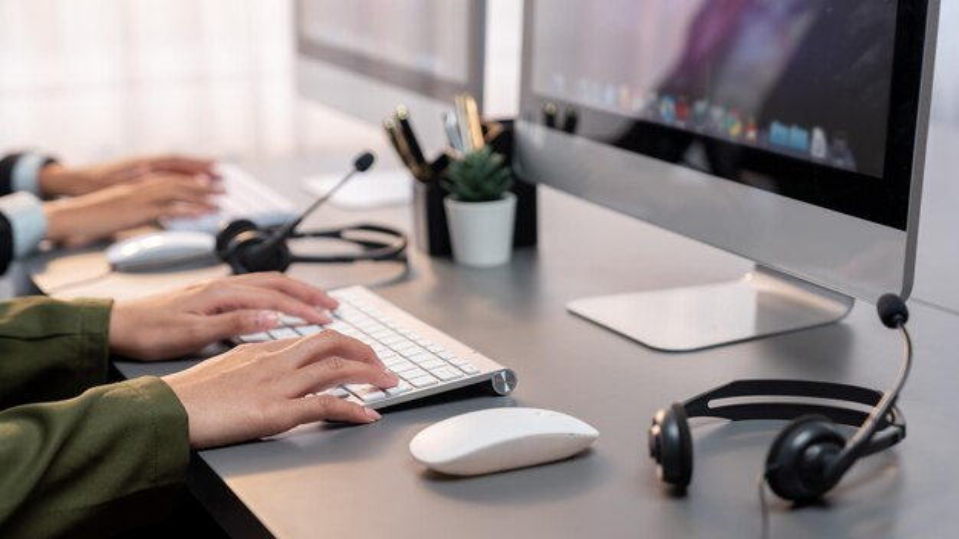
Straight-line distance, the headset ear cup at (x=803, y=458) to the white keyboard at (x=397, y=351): 0.33 metres.
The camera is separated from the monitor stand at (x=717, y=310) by 1.41 metres.
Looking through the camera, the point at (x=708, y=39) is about 1.33 metres away.
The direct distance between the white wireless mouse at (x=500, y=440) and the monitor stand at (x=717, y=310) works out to 0.36 metres.
